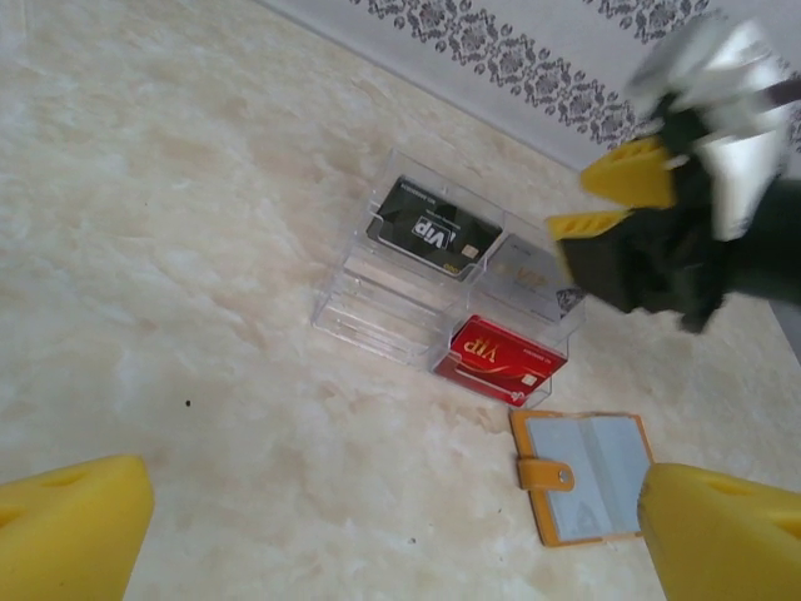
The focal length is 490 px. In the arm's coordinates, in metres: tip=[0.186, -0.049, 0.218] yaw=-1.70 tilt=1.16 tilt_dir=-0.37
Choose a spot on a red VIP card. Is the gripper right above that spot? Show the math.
Red VIP card: pixel (502, 366)
Spot straight below the gripper: (192, 593)
Offset right in the picture ≈ 0.190 m
Offset up in the picture ≈ 0.166 m
Picture right, in the arm's axes = (cos(yaw), sin(yaw)) = (cos(-1.70), sin(-1.70)) = (-0.129, -0.992)
Picture up, in the arm's axes = (-sin(yaw), cos(yaw)) = (0.992, -0.129)
Move = offset right · picture right + offset up · picture up = 0.190 · (-0.129, -0.992) + 0.166 · (0.992, -0.129) = (0.140, -0.210) m
Goal = tip + move = (0.186, -0.049) + (0.140, -0.210) = (0.326, -0.259) m
Distance to move = √(0.140² + (-0.210)²) = 0.252 m
Lined up (within 0.02 m)? 0.252 ≥ 0.02, so no
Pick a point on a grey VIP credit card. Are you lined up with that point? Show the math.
Grey VIP credit card: pixel (523, 276)
Spot straight below the gripper: (192, 593)
Offset right in the picture ≈ 0.183 m
Offset up in the picture ≈ 0.221 m
Picture right, in the arm's axes = (cos(yaw), sin(yaw)) = (cos(-1.70), sin(-1.70)) = (-0.129, -0.992)
Picture up, in the arm's axes = (-sin(yaw), cos(yaw)) = (0.992, -0.129)
Move = offset right · picture right + offset up · picture up = 0.183 · (-0.129, -0.992) + 0.221 · (0.992, -0.129) = (0.196, -0.210) m
Goal = tip + move = (0.186, -0.049) + (0.196, -0.210) = (0.382, -0.259) m
Distance to move = √(0.196² + (-0.210)²) = 0.287 m
Lined up (within 0.02 m)? 0.287 ≥ 0.02, so no
